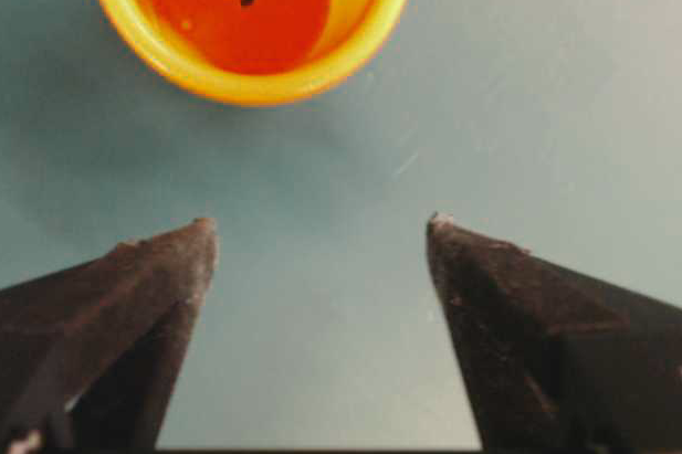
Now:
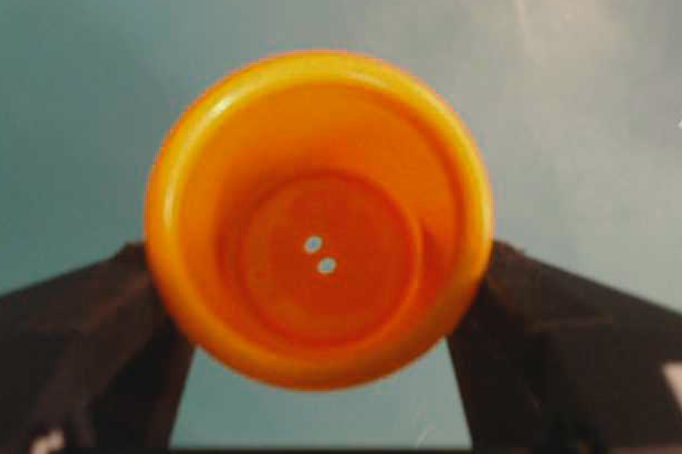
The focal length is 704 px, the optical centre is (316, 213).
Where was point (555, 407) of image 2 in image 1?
on the gripper
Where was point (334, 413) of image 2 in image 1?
[286, 142]
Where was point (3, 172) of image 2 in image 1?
out of view
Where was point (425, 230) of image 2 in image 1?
moved
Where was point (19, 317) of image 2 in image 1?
on the gripper
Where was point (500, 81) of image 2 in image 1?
out of view
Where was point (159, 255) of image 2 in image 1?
moved
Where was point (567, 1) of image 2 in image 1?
out of view
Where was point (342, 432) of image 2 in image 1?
[292, 168]
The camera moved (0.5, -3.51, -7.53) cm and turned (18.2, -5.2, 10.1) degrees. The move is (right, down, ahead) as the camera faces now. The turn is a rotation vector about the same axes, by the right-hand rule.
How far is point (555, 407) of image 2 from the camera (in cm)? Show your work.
In image 1: it moves with the camera, so can't triangulate
Depth by eye ≈ 9.0 cm
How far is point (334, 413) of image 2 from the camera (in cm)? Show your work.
In image 1: (286, 142)
Lens distortion: small
Corrected for the turn = (286, 142) rotated by (-18.2, 5.2, -10.1) degrees = (358, 368)
Disparity in y = 368 − 413 = -45 px
Pixels from centre = 368 − 213 = 155 px
Depth = (focal length × move down − pixels from centre × move ahead) / disparity = (704 × (-3.51) − 155 × (-7.53)) / (-45) = (-2471.04 − (-1167.15)) / (-45) = -1303.89 / (-45) = 29.0 cm
